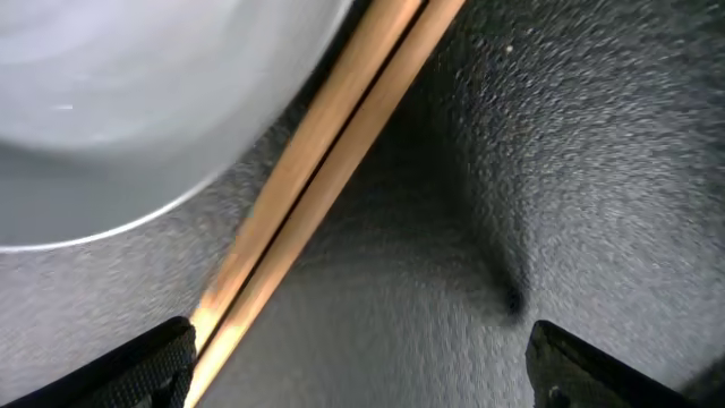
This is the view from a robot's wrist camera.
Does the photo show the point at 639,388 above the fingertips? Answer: No.
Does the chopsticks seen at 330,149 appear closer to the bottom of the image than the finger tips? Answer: No.
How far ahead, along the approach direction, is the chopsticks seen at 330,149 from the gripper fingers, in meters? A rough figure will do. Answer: Approx. 0.01 m.
